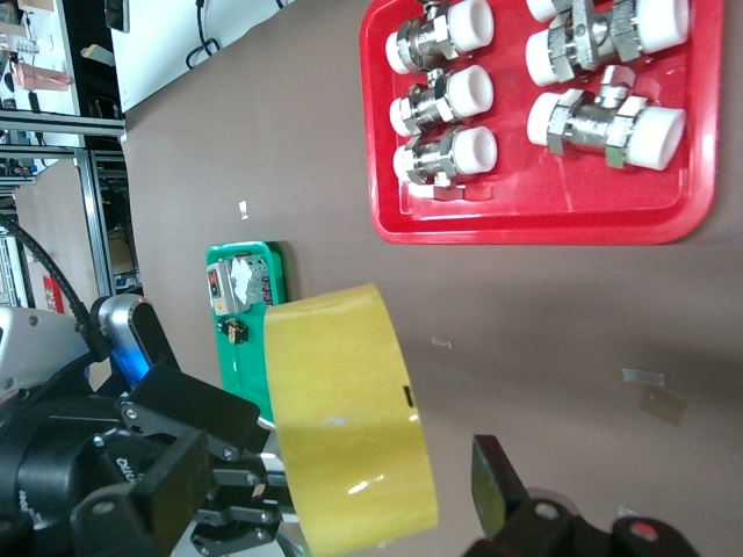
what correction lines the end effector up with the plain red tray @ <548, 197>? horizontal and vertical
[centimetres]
Right: 16.8 centimeters / up: 10.5 centimeters.
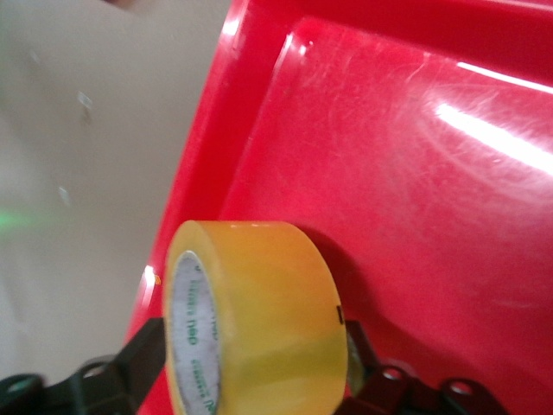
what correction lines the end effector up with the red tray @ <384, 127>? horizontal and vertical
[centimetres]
Right: 6.2 centimeters / up: 9.9 centimeters.
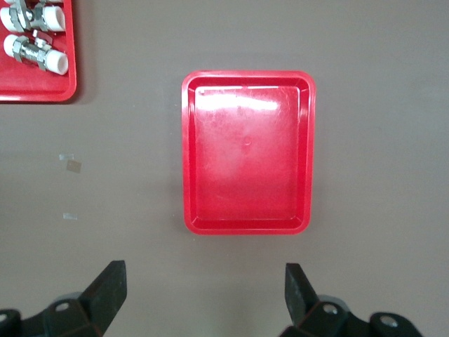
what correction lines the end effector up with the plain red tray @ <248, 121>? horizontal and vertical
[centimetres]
Right: 6.1 centimeters / up: 11.3 centimeters.
